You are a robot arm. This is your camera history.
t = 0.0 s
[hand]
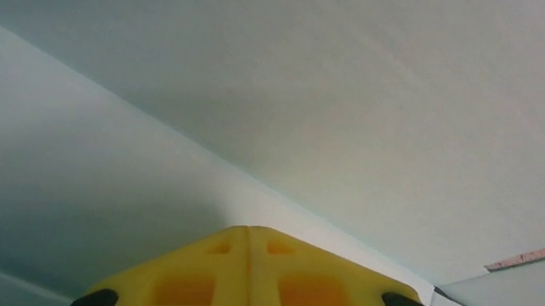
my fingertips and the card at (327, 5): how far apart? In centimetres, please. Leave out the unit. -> 5.7
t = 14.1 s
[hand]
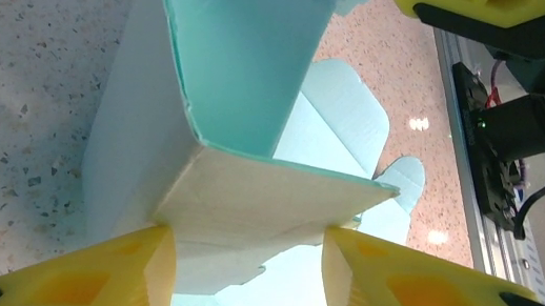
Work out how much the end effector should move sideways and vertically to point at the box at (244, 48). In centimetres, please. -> left 0.1 and up 4.5
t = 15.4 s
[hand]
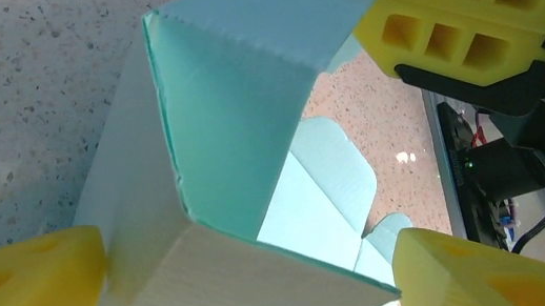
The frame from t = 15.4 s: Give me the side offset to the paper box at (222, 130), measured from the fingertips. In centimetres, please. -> left 0.5
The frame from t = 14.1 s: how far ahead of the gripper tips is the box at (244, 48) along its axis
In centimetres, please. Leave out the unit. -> 0.9
